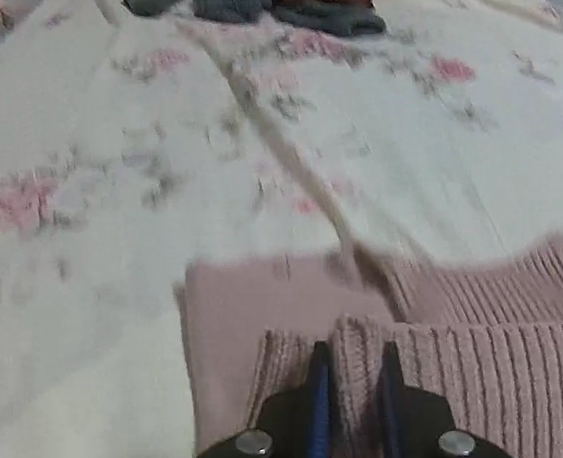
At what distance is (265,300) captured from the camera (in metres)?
0.347

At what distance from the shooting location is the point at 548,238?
40.0 cm

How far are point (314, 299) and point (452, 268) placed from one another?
12.7 cm

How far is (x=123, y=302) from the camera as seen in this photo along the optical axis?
345 millimetres

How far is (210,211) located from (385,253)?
0.585 feet

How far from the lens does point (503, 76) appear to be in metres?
0.742

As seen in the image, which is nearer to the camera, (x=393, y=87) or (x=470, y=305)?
(x=470, y=305)

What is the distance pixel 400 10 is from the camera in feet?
3.512

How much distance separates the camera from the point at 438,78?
0.729 meters

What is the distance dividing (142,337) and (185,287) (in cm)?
5.4

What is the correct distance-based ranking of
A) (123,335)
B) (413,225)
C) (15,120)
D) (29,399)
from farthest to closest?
(15,120)
(413,225)
(123,335)
(29,399)

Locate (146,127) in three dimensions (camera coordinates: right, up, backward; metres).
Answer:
(-0.185, 0.136, -0.588)

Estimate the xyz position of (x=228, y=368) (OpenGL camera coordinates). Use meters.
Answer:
(-0.037, -0.092, -0.295)

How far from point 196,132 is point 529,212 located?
414mm

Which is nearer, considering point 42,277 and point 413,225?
point 42,277

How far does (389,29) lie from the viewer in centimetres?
93.4

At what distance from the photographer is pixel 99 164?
51.9 centimetres

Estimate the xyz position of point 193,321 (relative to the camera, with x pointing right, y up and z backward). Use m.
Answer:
(-0.066, -0.067, -0.326)

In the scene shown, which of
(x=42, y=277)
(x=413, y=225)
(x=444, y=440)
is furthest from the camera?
(x=413, y=225)

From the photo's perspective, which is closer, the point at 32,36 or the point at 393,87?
the point at 393,87

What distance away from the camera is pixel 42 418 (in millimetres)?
253

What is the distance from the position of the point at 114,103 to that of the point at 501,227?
0.564 metres

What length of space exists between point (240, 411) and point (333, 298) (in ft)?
0.400
